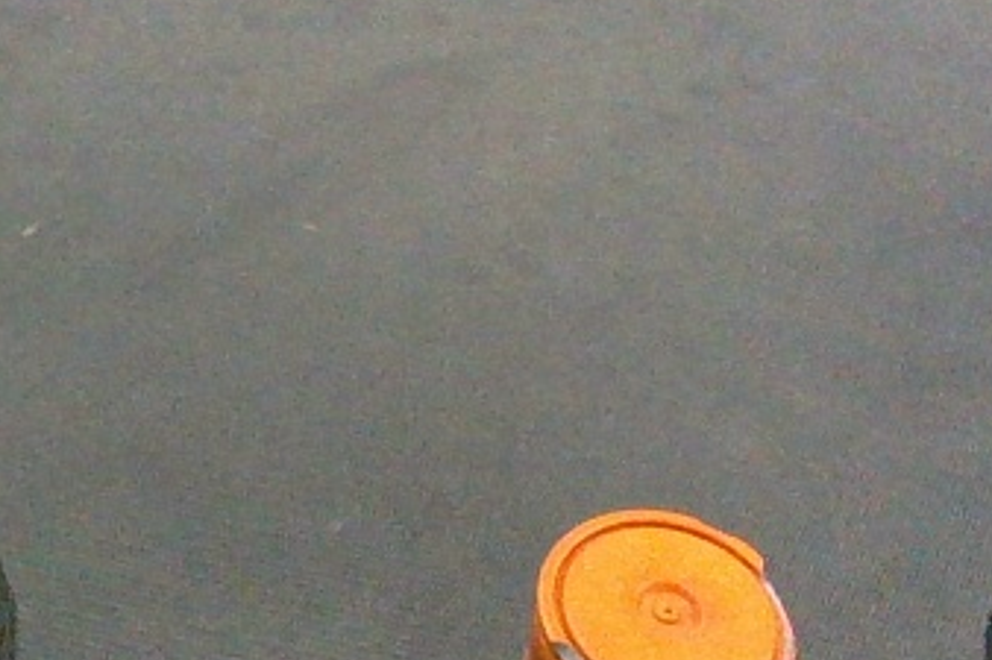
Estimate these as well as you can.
| the round orange flat-topped cap at column 661, row 596 left or right of hand | Right. |
| fingers to the round orange flat-topped cap at column 661, row 596 forward along the tool axis | 79 millimeters. |
